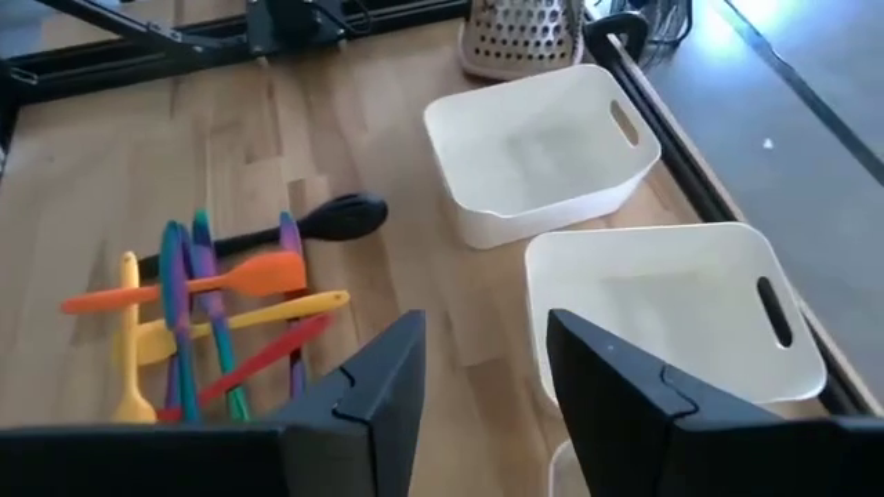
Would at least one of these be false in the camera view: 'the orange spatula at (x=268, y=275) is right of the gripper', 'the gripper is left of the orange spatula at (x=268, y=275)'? yes
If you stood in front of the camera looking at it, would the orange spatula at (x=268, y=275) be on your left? no
